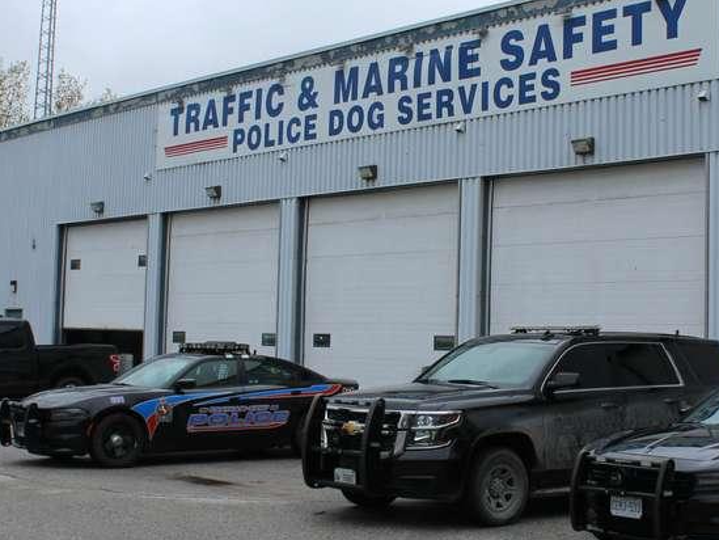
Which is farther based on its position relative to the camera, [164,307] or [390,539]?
[164,307]

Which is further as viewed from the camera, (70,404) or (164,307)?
(164,307)

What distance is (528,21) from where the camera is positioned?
18742mm

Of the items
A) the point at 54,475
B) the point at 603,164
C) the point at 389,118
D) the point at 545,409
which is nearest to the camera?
the point at 545,409

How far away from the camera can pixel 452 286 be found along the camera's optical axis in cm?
1981

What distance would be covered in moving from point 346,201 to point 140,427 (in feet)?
27.7

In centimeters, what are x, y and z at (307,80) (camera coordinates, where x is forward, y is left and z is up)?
(2294, 99, 360)

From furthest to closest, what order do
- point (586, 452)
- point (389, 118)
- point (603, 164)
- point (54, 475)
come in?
point (389, 118), point (603, 164), point (54, 475), point (586, 452)

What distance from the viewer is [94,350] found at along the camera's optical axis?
2242 centimetres

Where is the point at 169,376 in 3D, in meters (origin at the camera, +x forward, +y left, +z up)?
(15.28, 2.38, -1.35)

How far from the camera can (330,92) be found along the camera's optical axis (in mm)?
22341

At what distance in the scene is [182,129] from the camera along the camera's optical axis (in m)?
25.9

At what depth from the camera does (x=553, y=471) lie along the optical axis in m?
10.6

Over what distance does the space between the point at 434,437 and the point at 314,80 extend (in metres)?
13.8

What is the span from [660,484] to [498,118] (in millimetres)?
11684

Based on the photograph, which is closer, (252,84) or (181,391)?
(181,391)

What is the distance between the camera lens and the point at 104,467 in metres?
14.5

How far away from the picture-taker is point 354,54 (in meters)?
22.0

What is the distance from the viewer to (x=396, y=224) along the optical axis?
21.1 metres

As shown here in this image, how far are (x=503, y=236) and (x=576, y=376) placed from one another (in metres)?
8.90

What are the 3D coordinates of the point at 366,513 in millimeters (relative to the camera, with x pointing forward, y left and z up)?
(10931, -63, -2221)

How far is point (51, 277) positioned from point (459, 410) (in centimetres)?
2162

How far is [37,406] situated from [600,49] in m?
9.39
